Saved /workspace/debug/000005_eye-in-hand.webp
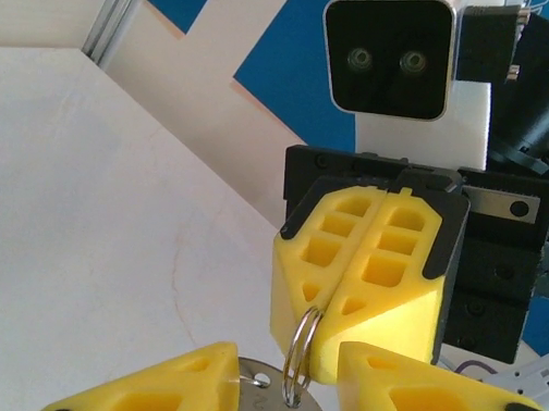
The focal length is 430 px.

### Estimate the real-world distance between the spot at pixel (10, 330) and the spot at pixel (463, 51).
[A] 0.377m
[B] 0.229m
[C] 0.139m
[A] 0.377m

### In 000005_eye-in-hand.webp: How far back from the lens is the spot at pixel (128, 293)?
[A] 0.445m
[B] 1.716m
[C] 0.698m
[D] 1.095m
[A] 0.445m

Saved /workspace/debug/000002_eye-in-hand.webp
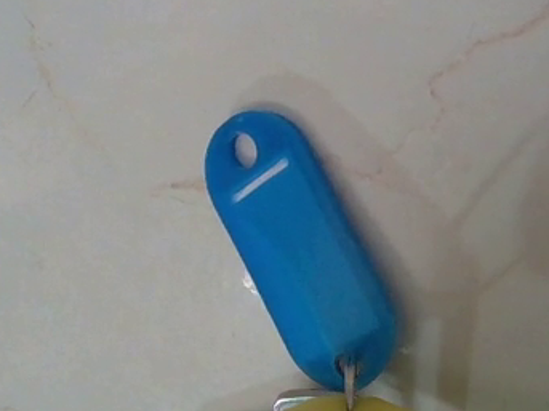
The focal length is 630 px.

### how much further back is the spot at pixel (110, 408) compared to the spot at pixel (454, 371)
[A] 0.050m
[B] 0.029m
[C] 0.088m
[A] 0.050m

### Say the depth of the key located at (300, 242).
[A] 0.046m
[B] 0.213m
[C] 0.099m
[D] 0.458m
[C] 0.099m

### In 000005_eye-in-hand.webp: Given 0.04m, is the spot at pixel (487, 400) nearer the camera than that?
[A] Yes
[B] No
[B] No

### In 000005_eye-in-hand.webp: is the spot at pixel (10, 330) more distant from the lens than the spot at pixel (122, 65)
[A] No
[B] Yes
[A] No

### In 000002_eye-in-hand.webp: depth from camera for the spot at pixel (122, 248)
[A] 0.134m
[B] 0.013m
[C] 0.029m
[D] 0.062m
[A] 0.134m

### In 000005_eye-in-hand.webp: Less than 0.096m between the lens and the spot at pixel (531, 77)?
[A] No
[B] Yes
[A] No

